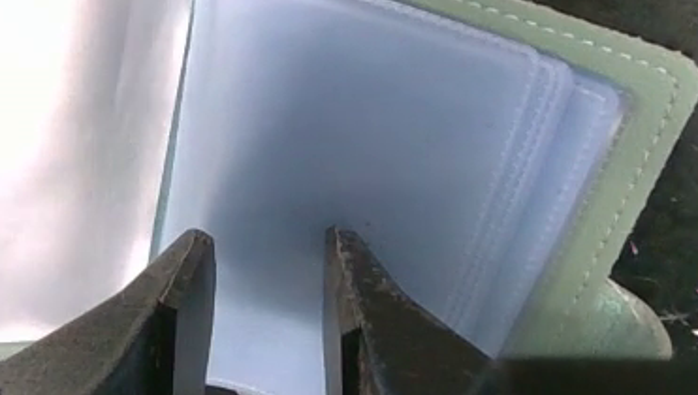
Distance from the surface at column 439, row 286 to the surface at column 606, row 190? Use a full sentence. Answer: The actual distance between the surface at column 606, row 190 and the surface at column 439, row 286 is close to 34 mm.
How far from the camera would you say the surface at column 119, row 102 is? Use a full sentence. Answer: The surface at column 119, row 102 lies at roughly 145 mm from the camera.
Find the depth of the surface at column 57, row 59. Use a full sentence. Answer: The surface at column 57, row 59 appears at a camera distance of 134 mm.
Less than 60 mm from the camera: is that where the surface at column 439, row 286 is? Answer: No
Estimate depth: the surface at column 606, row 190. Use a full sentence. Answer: The surface at column 606, row 190 appears at a camera distance of 137 mm.
